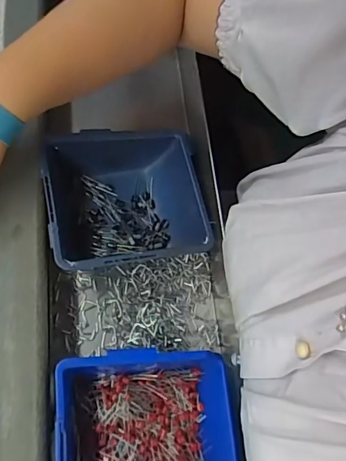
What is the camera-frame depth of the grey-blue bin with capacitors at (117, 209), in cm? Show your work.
Edges: (45, 202), (204, 202)
Physical span parallel to the image plane ≈ 14.5 cm
Apparent span = 204 - 45 = 159 px
Focal length ≈ 430 px
Distance from the camera = focal length * physical span / apparent span = 430 * 14.5 / 159 = 39.2 cm
